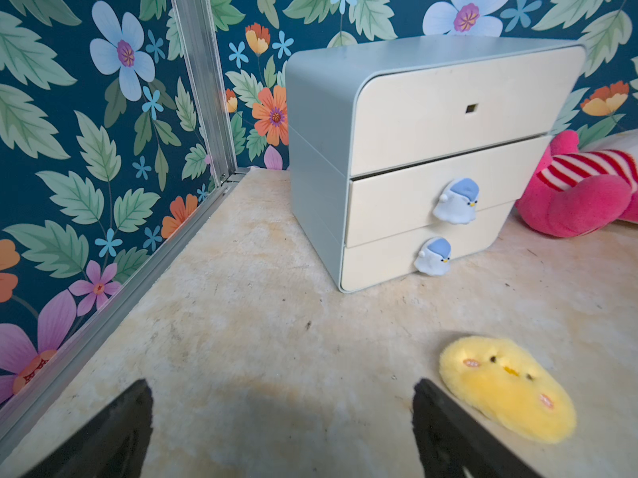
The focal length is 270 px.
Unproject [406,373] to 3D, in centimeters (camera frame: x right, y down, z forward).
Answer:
(6.1, 9.1, 20.0)

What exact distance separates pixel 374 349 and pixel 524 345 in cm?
11.2

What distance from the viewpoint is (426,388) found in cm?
9.1

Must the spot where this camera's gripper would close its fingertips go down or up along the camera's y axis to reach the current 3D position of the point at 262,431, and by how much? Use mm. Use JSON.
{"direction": "down", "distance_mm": 65}

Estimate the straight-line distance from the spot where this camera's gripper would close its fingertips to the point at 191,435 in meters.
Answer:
0.121

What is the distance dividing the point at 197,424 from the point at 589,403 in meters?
0.253

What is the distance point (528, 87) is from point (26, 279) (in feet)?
1.380

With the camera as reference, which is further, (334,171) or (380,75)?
(334,171)

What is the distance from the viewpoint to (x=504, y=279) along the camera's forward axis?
27.1 cm

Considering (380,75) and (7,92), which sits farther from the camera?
(7,92)

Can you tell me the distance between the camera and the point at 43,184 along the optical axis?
0.220 metres

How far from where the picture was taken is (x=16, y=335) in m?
0.209

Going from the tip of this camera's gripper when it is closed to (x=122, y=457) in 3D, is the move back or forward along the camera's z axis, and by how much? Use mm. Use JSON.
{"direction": "back", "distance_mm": 21}

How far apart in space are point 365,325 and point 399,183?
11.1 centimetres

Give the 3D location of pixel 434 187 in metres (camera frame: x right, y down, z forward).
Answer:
(0.086, -0.037, 0.214)

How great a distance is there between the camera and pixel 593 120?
1.311 feet

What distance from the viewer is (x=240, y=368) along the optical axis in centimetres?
19.9

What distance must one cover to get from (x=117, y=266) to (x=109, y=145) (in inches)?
5.18

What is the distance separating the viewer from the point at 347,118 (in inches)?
6.59

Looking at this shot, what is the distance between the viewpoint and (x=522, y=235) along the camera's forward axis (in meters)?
0.323

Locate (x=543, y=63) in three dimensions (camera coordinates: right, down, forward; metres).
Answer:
(0.141, -0.104, 0.187)

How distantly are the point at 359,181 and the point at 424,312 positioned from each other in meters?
0.126

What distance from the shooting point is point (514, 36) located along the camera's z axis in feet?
1.189

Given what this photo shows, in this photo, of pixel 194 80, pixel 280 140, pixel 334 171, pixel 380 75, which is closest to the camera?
pixel 380 75

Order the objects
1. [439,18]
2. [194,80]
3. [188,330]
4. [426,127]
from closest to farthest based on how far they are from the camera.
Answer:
1. [426,127]
2. [188,330]
3. [439,18]
4. [194,80]

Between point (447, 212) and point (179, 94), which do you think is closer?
point (447, 212)

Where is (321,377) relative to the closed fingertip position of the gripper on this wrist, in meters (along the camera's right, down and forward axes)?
(0.012, 0.043, 0.101)
